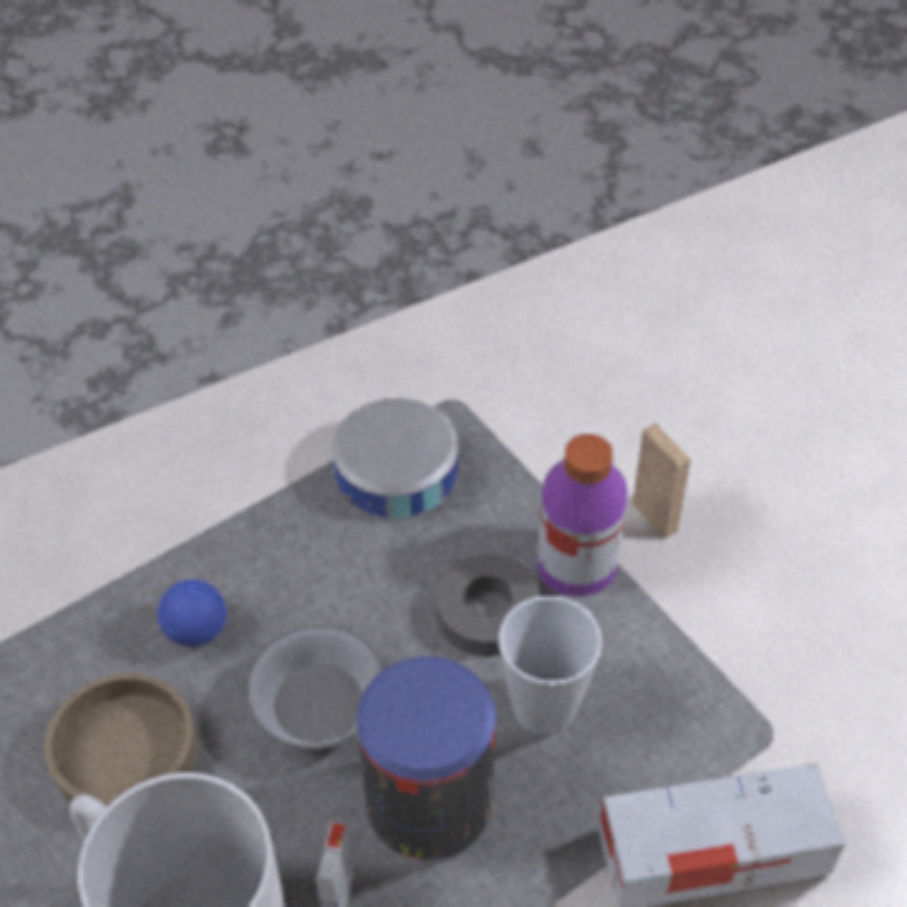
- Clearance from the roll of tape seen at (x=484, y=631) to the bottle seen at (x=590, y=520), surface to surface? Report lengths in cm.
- 1.2cm
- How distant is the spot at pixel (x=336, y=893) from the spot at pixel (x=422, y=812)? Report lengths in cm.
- 6.2cm
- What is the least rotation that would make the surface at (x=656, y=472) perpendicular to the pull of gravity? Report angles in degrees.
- 90 deg
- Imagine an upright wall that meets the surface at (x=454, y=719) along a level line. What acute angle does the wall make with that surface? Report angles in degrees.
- 90 deg
